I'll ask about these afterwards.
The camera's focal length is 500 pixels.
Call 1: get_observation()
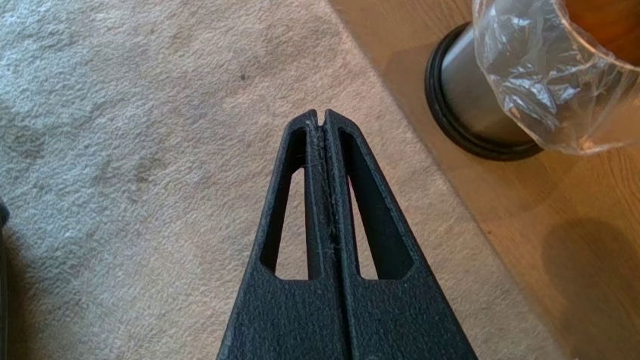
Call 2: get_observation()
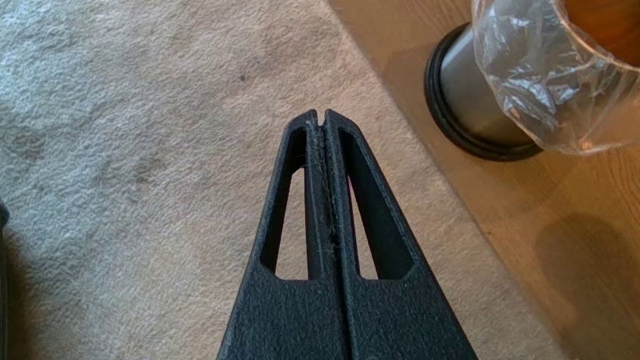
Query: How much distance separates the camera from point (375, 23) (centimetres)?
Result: 80.9
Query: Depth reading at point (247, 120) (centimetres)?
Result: 73.7
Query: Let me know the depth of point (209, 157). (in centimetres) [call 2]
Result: 71.7
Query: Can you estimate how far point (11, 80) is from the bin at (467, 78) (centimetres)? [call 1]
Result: 66.6
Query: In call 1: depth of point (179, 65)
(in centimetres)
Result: 74.0
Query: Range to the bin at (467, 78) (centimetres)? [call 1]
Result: 70.1
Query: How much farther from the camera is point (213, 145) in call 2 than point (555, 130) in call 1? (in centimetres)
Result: 21.5
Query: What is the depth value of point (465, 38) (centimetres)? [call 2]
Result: 71.0
